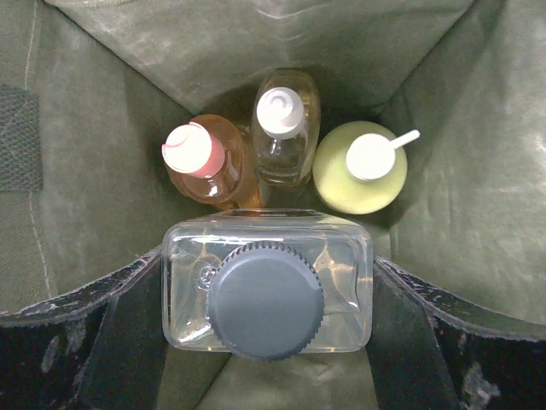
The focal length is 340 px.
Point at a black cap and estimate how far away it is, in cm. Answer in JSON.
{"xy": [266, 298], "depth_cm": 9.3}
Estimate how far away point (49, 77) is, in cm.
13.6
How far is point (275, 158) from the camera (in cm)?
24.4
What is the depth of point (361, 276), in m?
0.110
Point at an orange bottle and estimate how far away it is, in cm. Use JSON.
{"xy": [207, 155], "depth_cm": 19.6}
